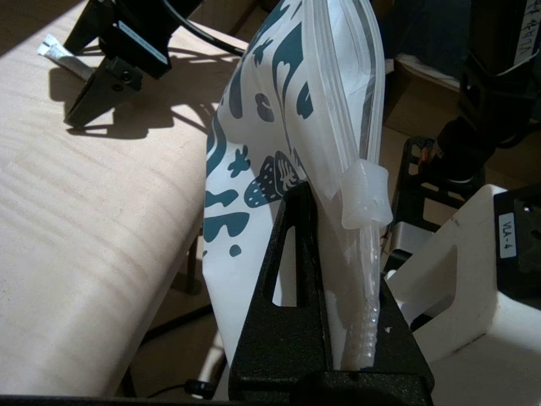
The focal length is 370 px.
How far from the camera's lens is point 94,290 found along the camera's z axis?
0.766 feet

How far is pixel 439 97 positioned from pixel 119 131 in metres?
1.319

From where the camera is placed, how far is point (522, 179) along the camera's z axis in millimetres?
1490

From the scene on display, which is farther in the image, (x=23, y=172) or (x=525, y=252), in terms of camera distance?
(x=23, y=172)

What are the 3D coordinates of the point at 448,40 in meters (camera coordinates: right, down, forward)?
(0.568, -0.515, 1.150)

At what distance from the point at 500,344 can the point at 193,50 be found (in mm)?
379

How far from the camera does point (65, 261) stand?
0.239m

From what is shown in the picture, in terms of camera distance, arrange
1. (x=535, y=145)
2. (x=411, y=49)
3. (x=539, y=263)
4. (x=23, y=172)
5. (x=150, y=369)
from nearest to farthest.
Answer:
1. (x=539, y=263)
2. (x=23, y=172)
3. (x=150, y=369)
4. (x=411, y=49)
5. (x=535, y=145)

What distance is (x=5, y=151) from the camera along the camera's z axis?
27.5 centimetres

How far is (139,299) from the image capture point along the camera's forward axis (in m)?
0.249

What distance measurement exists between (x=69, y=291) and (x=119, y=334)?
41mm

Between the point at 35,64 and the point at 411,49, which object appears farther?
the point at 411,49

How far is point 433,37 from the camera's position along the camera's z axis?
116.4 centimetres

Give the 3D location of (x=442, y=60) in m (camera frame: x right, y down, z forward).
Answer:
(0.571, -0.473, 1.204)

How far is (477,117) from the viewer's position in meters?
0.502

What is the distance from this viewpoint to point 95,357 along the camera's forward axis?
0.220 m

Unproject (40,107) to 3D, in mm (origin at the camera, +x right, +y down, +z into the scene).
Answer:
(-188, -78, 304)

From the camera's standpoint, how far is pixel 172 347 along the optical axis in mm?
940

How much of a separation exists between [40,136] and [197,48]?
184mm

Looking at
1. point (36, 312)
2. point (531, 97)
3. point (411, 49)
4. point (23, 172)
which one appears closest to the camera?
point (36, 312)

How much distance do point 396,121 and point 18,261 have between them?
148.8 centimetres

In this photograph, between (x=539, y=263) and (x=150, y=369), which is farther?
(x=150, y=369)

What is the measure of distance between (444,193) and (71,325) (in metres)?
0.572
